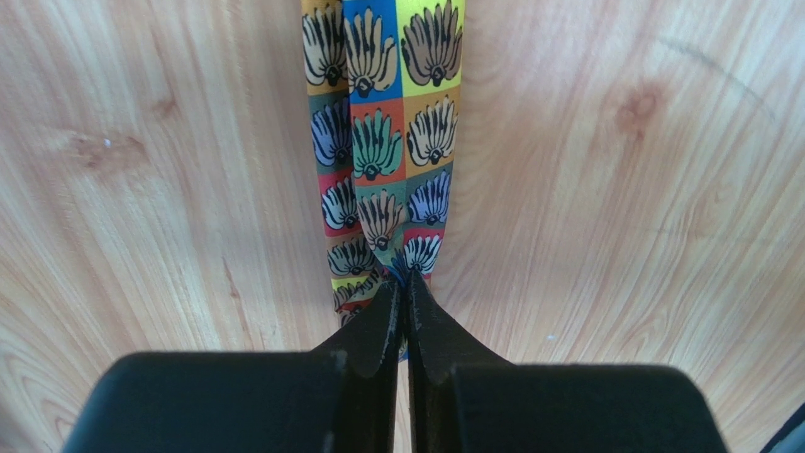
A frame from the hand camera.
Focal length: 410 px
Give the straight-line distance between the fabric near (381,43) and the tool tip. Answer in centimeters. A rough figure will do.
about 8 cm
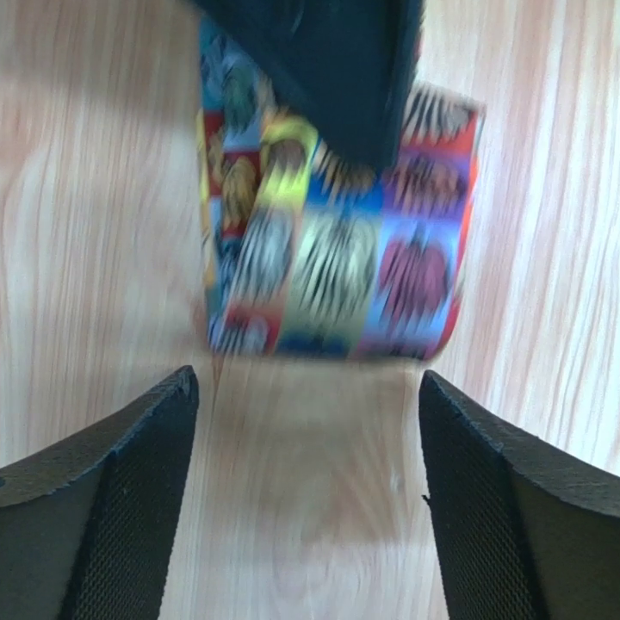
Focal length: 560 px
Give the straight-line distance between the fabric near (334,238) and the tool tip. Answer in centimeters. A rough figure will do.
about 5 cm
